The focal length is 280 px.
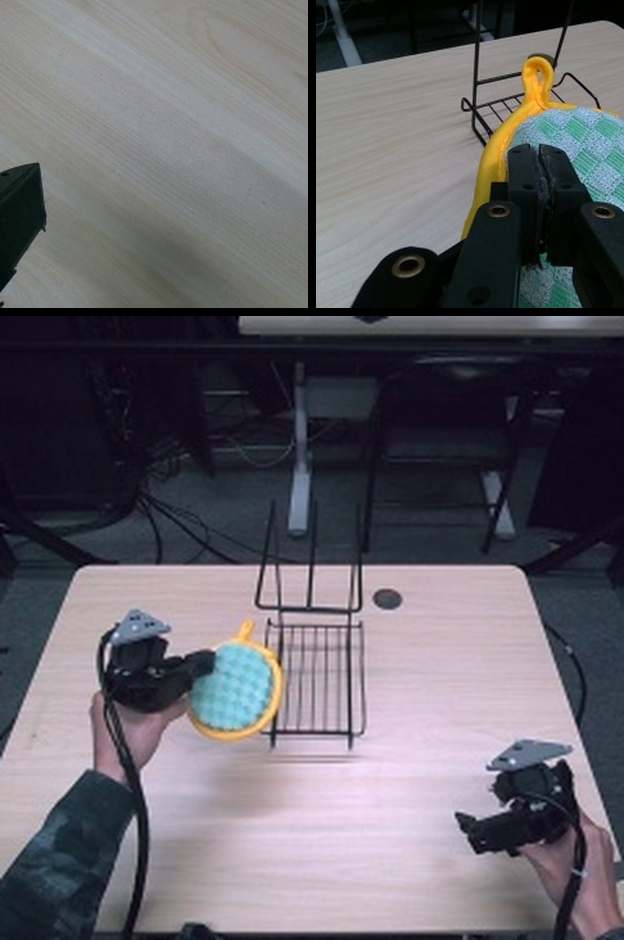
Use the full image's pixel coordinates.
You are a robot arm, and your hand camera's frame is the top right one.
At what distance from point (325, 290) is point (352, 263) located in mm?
24

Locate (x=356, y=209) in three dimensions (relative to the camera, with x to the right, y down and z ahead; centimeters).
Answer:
(-10.2, 5.1, 27.0)

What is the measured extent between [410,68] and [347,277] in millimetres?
282

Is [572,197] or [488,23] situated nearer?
[572,197]

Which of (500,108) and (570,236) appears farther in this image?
(500,108)

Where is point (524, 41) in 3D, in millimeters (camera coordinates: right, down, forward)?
(96, -198, 481)

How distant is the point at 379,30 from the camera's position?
1.694 m

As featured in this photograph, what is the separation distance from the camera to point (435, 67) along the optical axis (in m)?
0.417

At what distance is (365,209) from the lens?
0.887 feet

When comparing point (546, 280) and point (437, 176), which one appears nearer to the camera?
point (546, 280)

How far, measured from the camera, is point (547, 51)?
0.464 m

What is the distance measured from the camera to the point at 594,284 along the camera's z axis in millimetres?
65

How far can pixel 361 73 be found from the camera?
0.398 metres

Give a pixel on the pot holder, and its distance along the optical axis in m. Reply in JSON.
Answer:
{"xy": [605, 159], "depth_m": 0.122}

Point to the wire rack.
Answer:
(496,109)

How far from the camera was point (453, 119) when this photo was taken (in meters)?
0.350

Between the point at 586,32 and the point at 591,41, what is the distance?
0.109 feet

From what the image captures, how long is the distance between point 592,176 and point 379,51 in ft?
5.343

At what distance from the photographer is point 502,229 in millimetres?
64
